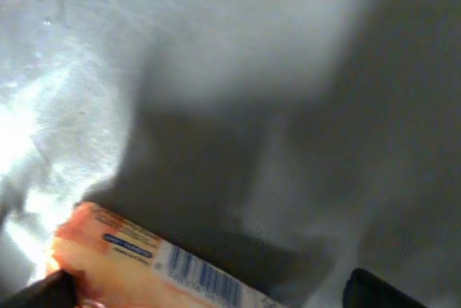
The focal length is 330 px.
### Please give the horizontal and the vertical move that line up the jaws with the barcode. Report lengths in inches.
0.2 inches to the left, 0.2 inches up

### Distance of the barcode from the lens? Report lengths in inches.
3.7 inches

